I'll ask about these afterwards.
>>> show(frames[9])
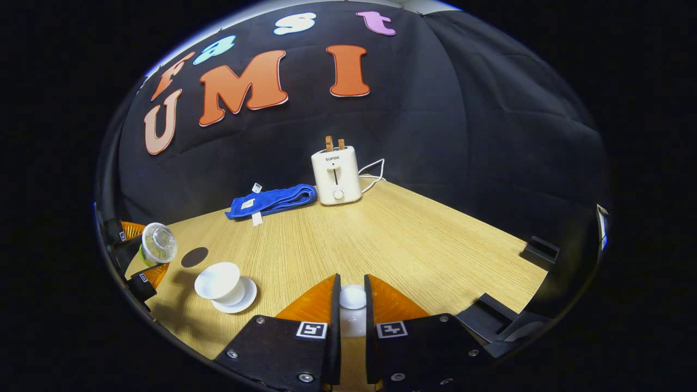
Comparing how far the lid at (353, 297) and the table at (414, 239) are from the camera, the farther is the table.
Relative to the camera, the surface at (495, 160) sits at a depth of 56 cm.
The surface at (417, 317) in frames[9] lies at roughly 7 cm from the camera.
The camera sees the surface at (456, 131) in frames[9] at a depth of 64 cm.
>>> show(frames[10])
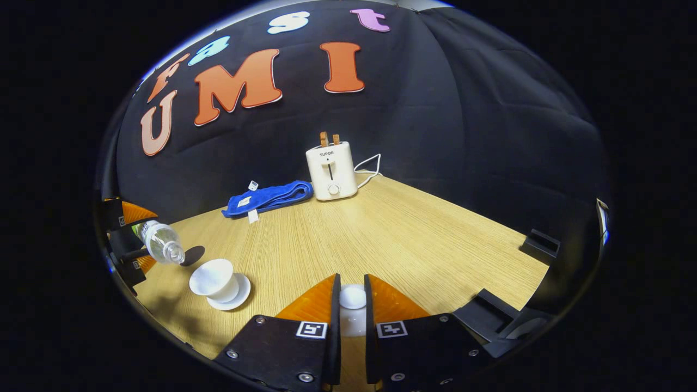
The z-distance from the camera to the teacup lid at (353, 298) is 11 cm.
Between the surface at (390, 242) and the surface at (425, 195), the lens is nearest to the surface at (390, 242).
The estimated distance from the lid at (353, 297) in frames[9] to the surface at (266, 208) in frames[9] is 52 cm.
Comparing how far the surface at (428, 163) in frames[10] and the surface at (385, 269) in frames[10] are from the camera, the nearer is the surface at (385, 269) in frames[10].
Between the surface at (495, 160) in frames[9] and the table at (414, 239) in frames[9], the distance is 67 cm.
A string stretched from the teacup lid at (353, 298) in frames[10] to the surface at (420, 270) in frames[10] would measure 14 cm.
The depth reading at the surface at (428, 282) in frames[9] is 19 cm.
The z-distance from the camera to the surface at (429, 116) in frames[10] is 66 cm.
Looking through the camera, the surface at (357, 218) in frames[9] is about 43 cm away.
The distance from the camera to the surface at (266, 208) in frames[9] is 55 cm.
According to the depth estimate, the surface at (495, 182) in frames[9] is 59 cm from the camera.
